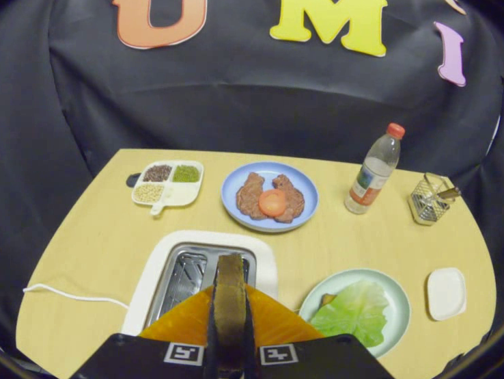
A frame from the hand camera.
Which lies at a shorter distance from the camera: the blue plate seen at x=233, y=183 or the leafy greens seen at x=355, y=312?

leafy greens

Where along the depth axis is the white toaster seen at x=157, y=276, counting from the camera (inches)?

6.7

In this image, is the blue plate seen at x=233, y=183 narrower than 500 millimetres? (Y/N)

Y

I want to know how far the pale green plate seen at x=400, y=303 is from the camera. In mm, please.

239

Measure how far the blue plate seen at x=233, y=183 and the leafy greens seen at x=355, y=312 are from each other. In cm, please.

38.1

